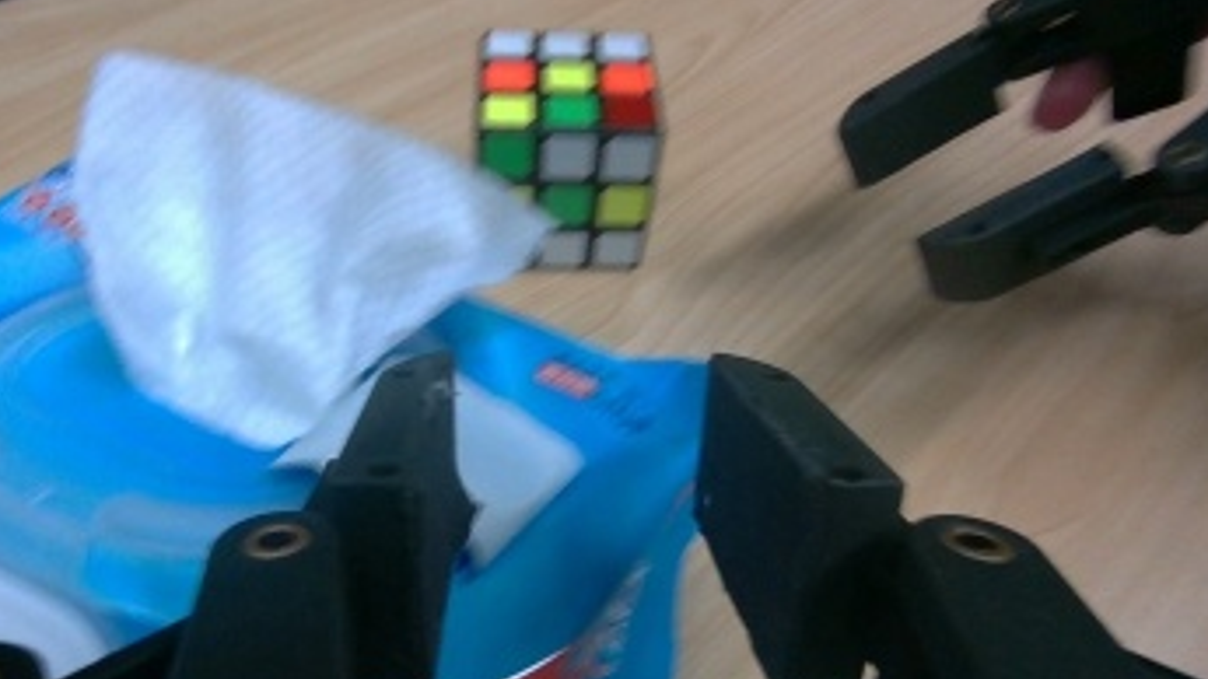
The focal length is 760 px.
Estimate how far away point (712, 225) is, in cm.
28.0
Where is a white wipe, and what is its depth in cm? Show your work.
Pixel: (260, 236)
Edges: (210, 428), (338, 110)
Apparent size = sqrt((338 - 210)^2 + (428 - 110)^2) = 343 px
Physical size ≈ 9.2 cm
Depth = focal length * physical size / apparent size = 760 * 9.2 / 343 = 20.4 cm
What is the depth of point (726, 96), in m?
0.330
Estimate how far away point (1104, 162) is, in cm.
15.6
